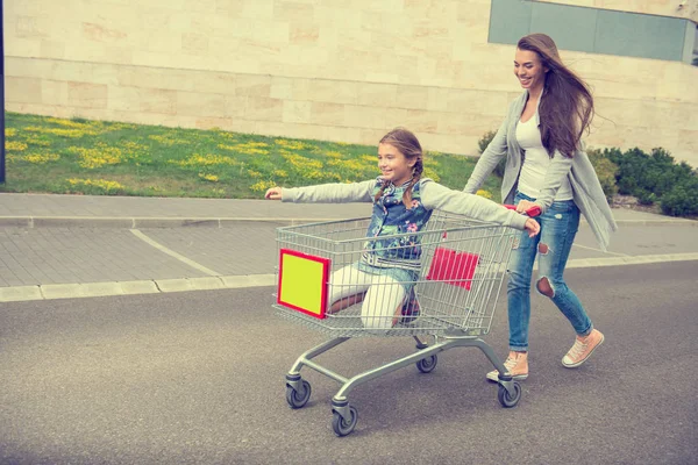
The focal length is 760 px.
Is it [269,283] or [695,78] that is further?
[695,78]

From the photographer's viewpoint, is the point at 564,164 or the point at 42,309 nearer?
the point at 564,164

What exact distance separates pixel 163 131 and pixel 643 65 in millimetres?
16725

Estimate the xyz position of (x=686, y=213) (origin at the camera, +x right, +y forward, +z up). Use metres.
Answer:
(7.94, 17.75, 0.45)

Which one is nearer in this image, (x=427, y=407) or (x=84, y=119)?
(x=427, y=407)

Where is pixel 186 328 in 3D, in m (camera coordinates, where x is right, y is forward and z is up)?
(-1.28, 5.95, -0.76)

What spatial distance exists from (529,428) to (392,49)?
20.6 meters

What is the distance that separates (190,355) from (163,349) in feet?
0.75

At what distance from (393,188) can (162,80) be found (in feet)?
62.2

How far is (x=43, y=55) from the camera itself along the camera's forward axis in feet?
69.8

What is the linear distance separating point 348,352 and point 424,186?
5.64ft

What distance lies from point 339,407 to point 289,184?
11.6 meters

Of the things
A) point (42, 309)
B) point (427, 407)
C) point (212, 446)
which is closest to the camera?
point (212, 446)

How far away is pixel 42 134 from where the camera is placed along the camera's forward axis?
16.9m

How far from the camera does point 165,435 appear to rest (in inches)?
154

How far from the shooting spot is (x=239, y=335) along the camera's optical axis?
5.88 meters

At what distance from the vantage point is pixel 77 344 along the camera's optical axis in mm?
5355

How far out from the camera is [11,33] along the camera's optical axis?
21.0 m

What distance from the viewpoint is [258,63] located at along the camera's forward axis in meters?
22.8

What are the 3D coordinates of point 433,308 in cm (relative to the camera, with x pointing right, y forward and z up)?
(51, 454, -46)

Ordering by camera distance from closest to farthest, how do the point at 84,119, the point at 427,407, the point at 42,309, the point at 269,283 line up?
the point at 427,407, the point at 42,309, the point at 269,283, the point at 84,119

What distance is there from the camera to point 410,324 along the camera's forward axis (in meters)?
4.37

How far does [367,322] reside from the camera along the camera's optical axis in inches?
161
